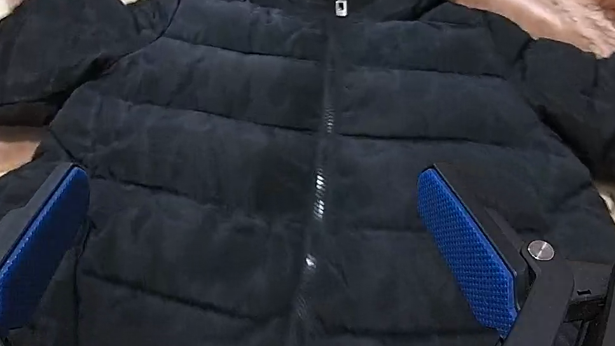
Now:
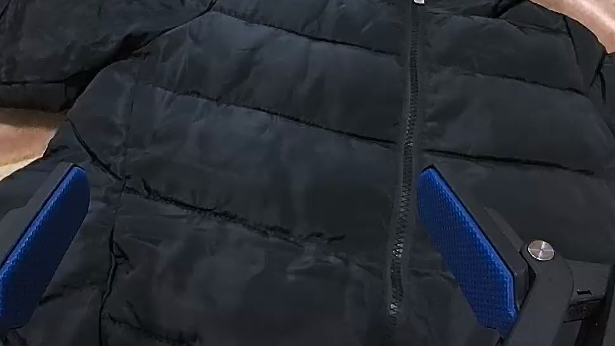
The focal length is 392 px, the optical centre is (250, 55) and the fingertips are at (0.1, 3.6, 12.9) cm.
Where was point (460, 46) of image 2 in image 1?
[376, 47]
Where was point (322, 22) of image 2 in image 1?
[252, 39]
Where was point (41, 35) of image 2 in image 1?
[26, 65]
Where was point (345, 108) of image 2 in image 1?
[271, 105]
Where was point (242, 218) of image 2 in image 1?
[185, 192]
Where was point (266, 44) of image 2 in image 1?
[206, 59]
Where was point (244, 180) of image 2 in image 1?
[187, 163]
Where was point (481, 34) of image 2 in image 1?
[397, 35]
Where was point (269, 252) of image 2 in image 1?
[206, 216]
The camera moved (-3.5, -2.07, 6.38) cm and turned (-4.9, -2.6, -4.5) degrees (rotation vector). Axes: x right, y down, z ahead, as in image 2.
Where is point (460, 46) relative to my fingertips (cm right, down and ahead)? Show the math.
In image 1: (376, 47)
Lens distortion: too large to triangulate
Estimated depth: about 29.2 cm
Right of the camera: about 17.3 cm
Down from the camera: about -0.8 cm
From the fingertips = (right, down, depth) - fingertips = (17.3, -0.8, 29.2) - (0.1, 3.6, 12.9) = (17.2, -4.4, 16.3) cm
If I closed now, would that point be between the fingertips? no
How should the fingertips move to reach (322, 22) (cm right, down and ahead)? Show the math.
In image 1: (252, 39)
Lens distortion: small
Without the rotation = (252, 39) rotated by (4.9, 2.6, 4.5) degrees = (272, 6)
Disparity in x = 272 - 322 = -50 px
Pixels from centre = 272 - 250 = 22 px
Depth = (focal length * move right - pixels from centre * move ahead) / disparity = (392 * (-3.5) - 22 * 6.38) / (-50) = (-1372 - 140.36) / (-50) = -1512.36 / (-50) = 30.2 cm
Right of the camera = (x - centre x) * depth / focal length = (322 - 250) * 30.2 / 392 = 5.5 cm
Down from the camera = (y - centre y) * depth / focal length = (22 - 55) * 30.2 / 392 = -2.5 cm
From the fingertips = (right, down, depth) - fingertips = (5.5, -2.5, 30.2) - (0.1, 3.6, 12.9) = (5.4, -6.1, 17.3) cm
If I closed now, would that point be between the fingertips? no
